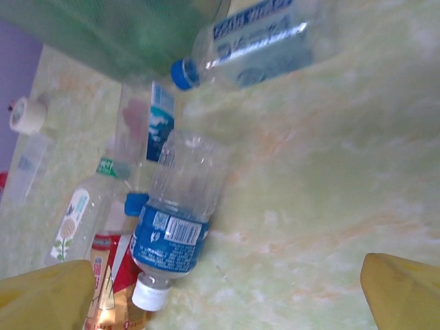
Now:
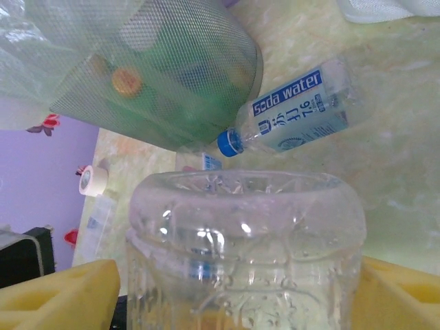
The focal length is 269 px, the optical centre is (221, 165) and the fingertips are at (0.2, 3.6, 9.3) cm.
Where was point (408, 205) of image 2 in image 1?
[361, 148]
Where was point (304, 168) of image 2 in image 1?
[261, 108]
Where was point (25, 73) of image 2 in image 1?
out of view
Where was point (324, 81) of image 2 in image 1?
[295, 1]
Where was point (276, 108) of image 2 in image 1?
[239, 31]
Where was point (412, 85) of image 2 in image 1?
[384, 23]
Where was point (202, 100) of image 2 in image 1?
[158, 20]
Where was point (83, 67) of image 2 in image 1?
out of view
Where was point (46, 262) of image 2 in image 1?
out of view
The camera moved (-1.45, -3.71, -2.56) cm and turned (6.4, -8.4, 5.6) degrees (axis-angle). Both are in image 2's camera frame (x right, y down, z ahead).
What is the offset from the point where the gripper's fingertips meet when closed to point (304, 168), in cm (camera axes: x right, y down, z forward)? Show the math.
Match in image 1: (261, 108)
Lens distortion: small
With the camera's turn undone = (261, 108) rotated by (-6.4, 8.4, -5.6) degrees = (297, 132)
Parallax in y = 132 - 168 = -36 px
Pixels from centre = 132 - 165 = -33 px
Depth = (focal length · move down - pixels from centre · move ahead) / parallax = (269 · (-3.71) - (-33) · (-2.56)) / (-36) = (-997.99 - 84.48) / (-36) = -1082.47 / (-36) = 30.1 cm
Right of the camera = (x - centre x) · depth / focal length = (304 - 221) · 30.1 / 269 = 9.3 cm
Down from the camera = (y - centre y) · depth / focal length = (168 - 165) · 30.1 / 269 = 0.3 cm
Offset = (right, down, depth) - fingertips = (9.3, 0.3, 30.1) - (0.2, 3.6, 9.3) = (9.1, -3.3, 20.8) cm
Between the fingers? no
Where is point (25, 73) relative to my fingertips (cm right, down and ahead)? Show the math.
Match in image 1: out of view, so can't triangulate
Depth by eye ≈ 20.5 cm
Right of the camera ≈ -15.2 cm
Down from the camera ≈ -7.1 cm
Offset = (right, down, depth) - fingertips = (-15.2, -7.1, 20.5) - (0.2, 3.6, 9.3) = (-15.4, -10.7, 11.2) cm
Between the fingers? no
